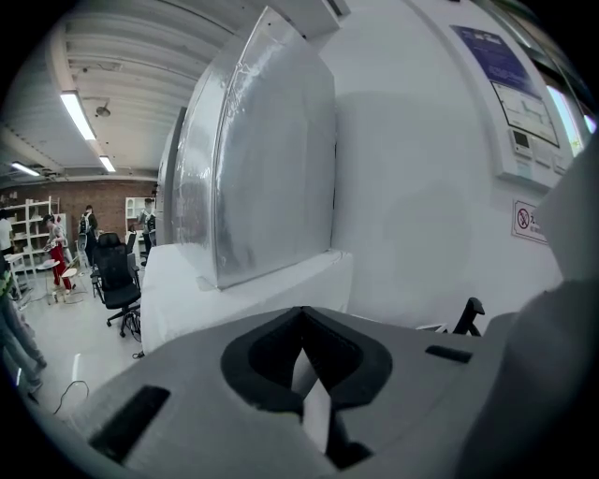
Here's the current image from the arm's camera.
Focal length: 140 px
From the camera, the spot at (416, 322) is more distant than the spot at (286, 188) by one hundred millimetres.
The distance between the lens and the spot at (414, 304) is three hundred fifty-two millimetres.
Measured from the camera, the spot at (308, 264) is three hundred nine millimetres away.
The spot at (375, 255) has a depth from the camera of four hundred twenty millimetres.
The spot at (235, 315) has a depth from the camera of one hundred thirty-six millimetres.
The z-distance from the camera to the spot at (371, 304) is four hundred twenty-eight millimetres.
